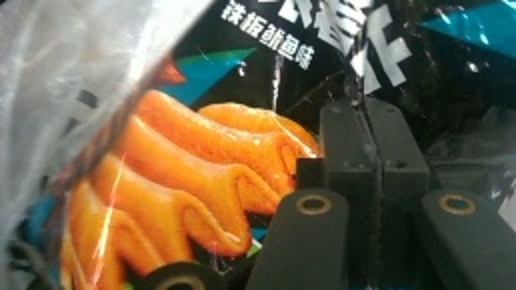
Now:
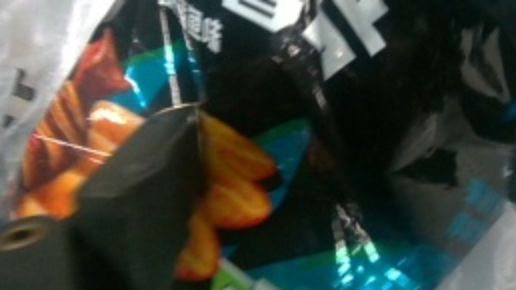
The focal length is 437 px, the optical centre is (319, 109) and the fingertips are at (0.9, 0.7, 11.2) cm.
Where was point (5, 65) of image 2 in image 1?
[74, 69]
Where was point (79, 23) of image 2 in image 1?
[149, 41]
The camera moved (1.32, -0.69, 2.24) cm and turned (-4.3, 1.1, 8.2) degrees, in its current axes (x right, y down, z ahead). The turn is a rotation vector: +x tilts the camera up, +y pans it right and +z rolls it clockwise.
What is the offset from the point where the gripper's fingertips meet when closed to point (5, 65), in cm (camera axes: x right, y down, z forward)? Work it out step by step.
In image 1: (74, 69)
Lens distortion: small
With the camera's turn undone = (74, 69) rotated by (4.3, -1.1, -8.2) degrees = (56, 72)
Shift in x = 56 - 5 = 51 px
Pixels from centre = 56 - 319 = -263 px
Depth = (focal length · move right - pixels from centre · move ahead) / shift = (437 · 1.32 - (-263) · 2.24) / 51 = (576.84 - (-589.12)) / 51 = 1165.96 / 51 = 22.9 cm
Right of the camera ≈ -16.7 cm
Down from the camera ≈ -2.4 cm
Offset = (right, down, depth) - fingertips = (-16.7, -2.4, 22.9) - (0.9, 0.7, 11.2) = (-17.6, -3.1, 11.7) cm
Between the fingers? no
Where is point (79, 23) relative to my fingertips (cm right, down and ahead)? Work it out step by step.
In image 1: (149, 41)
Lens distortion: small
With the camera's turn undone = (149, 41) rotated by (4.3, -1.1, -8.2) degrees = (127, 33)
Shift in x = 127 - 79 = 48 px
Pixels from centre = 127 - 319 = -192 px
Depth = (focal length · move right - pixels from centre · move ahead) / shift = (437 · 1.32 - (-192) · 2.24) / 48 = (576.84 - (-430.08)) / 48 = 1006.92 / 48 = 21.0 cm
Right of the camera ≈ -11.7 cm
Down from the camera ≈ -4.2 cm
Offset = (right, down, depth) - fingertips = (-11.7, -4.2, 21.0) - (0.9, 0.7, 11.2) = (-12.6, -4.9, 9.8) cm
Between the fingers? no
